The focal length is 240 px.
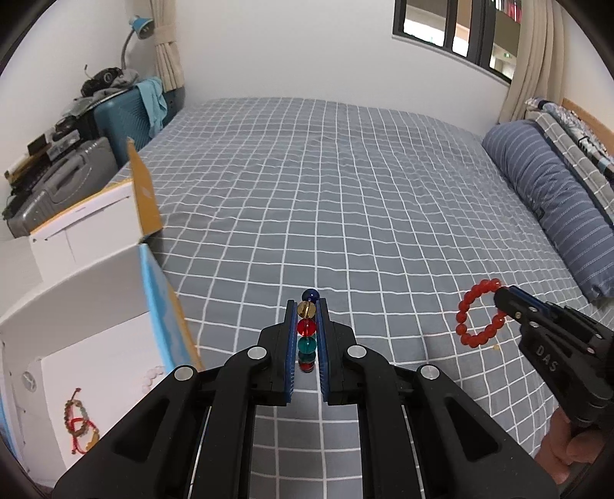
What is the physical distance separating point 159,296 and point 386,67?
114.3 cm

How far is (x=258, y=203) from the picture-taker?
18.49 inches

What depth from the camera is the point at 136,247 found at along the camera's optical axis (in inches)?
8.03

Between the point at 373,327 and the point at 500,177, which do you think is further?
the point at 500,177

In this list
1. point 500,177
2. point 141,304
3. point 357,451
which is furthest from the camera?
point 500,177

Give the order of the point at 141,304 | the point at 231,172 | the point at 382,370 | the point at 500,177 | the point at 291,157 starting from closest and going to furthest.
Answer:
the point at 382,370, the point at 141,304, the point at 231,172, the point at 291,157, the point at 500,177

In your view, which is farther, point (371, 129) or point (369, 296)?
point (371, 129)

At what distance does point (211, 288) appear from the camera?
31.6cm

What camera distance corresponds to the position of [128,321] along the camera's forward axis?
259 millimetres

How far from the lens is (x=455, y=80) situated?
725 millimetres

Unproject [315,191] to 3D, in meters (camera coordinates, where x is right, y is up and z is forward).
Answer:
(0.022, 0.134, 0.512)

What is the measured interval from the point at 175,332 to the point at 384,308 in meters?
0.265

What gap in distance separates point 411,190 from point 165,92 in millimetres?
1061

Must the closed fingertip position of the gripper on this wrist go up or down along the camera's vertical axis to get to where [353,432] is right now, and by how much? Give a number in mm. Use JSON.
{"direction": "down", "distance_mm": 164}

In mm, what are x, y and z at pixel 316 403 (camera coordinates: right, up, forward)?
(12, -168, 223)

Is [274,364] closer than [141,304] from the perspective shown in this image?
Yes

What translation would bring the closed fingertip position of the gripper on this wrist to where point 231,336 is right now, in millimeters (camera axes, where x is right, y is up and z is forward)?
(-92, -69, 140)

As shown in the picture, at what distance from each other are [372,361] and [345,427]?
212 mm

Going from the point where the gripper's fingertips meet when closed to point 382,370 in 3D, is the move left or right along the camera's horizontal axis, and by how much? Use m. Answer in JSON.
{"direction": "right", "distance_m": 0.023}

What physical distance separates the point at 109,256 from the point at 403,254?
433 mm

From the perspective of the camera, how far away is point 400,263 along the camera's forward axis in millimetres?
374

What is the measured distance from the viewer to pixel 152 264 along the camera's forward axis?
20.5 centimetres

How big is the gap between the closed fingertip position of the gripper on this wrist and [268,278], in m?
0.213

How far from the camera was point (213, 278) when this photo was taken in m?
0.329

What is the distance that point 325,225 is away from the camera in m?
0.431

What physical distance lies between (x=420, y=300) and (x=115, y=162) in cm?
98.6

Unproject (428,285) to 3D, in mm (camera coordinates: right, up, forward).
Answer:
(200, -53, 344)
